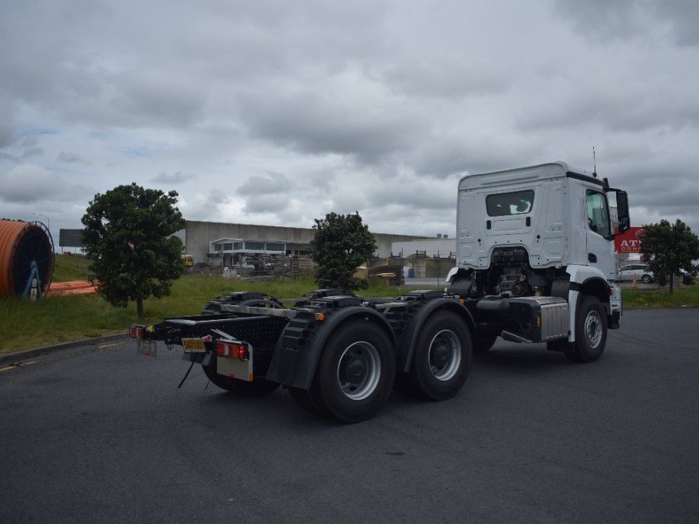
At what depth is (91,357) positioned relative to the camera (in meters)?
9.80

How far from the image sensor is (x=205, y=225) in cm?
5913

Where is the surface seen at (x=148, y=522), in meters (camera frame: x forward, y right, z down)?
(3.60, -1.23, 1.59)

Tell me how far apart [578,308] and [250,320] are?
511 centimetres

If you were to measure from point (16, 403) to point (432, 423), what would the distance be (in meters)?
4.62

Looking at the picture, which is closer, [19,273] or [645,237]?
[19,273]

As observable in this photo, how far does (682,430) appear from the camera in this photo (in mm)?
5432

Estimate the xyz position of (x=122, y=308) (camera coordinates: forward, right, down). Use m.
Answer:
(14.55, -5.59, 1.15)

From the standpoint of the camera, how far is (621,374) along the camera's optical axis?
8.10 metres

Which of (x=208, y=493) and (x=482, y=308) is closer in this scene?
(x=208, y=493)

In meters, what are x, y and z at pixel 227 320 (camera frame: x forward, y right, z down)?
(6.13, -1.27, 0.61)

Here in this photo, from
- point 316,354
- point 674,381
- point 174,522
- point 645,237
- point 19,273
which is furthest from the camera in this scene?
point 645,237

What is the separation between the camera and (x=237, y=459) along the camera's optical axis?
4741 mm

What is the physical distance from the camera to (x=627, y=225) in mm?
9427

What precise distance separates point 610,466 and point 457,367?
2.47m

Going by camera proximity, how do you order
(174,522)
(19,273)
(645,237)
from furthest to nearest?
1. (645,237)
2. (19,273)
3. (174,522)

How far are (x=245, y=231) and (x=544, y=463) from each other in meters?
59.0

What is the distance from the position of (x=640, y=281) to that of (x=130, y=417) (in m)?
42.4

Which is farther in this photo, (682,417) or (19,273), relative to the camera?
(19,273)

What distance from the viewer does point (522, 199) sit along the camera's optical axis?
9.19 m

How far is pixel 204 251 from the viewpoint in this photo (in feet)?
193

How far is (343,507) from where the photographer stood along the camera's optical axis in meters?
3.80

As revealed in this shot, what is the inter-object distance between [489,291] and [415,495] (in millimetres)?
6056
